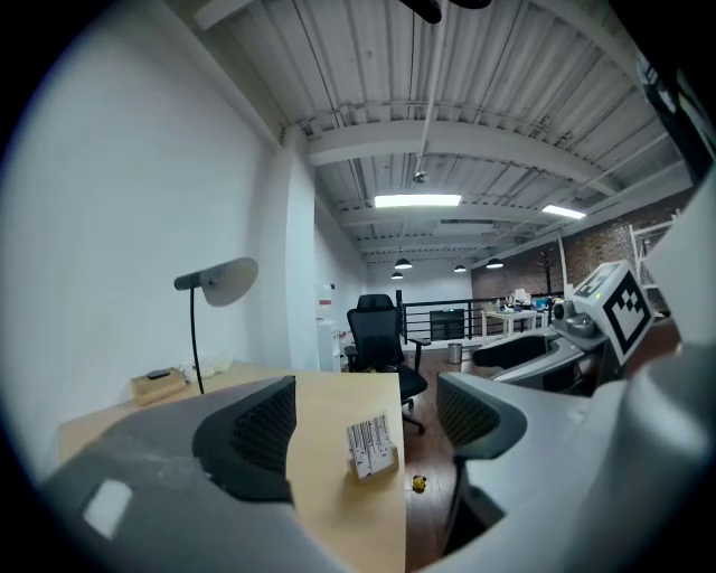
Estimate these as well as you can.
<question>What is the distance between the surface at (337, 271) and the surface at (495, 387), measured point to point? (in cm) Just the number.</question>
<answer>333</answer>
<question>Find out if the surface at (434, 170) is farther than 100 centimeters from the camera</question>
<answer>yes</answer>
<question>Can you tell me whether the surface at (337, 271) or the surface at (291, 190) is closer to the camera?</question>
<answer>surface at (291, 190)</answer>
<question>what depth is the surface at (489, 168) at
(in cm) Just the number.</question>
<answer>190</answer>
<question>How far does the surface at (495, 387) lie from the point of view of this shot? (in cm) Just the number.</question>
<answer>6</answer>
